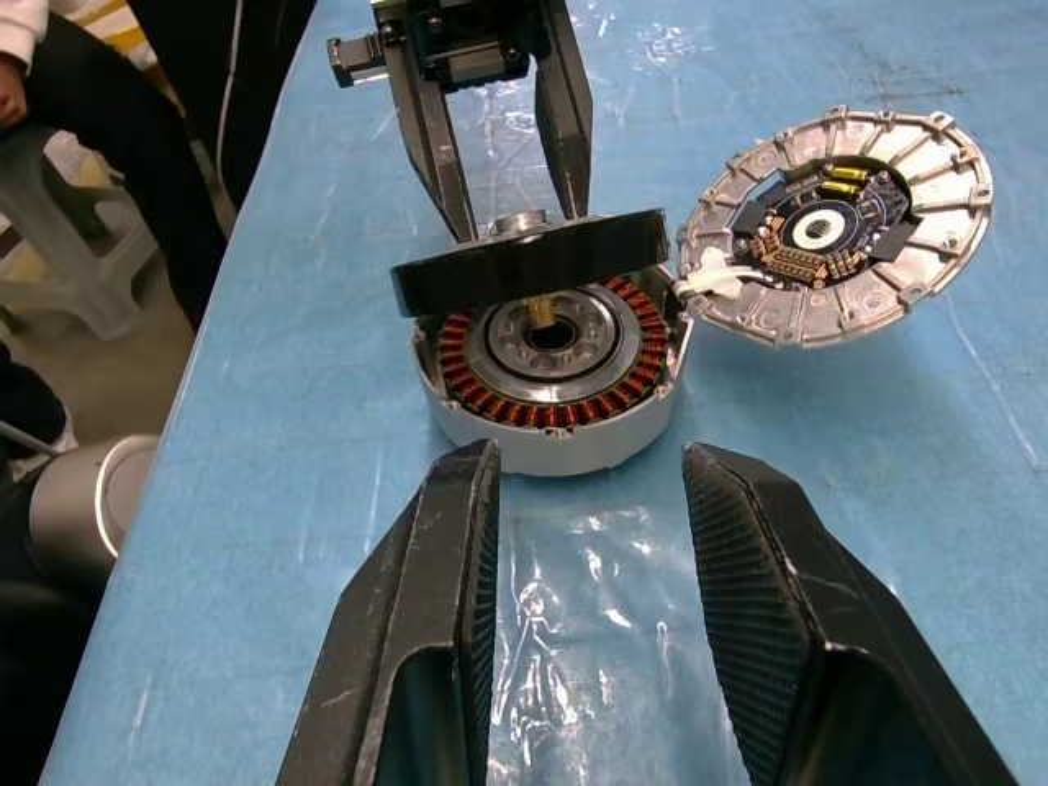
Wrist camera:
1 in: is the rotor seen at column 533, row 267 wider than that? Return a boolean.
false
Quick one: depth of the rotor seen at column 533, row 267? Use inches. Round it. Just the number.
6
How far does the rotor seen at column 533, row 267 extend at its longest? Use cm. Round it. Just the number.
7
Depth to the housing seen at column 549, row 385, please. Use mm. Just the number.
201
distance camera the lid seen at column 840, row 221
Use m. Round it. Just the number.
0.20
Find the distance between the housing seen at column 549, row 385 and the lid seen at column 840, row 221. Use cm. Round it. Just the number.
10
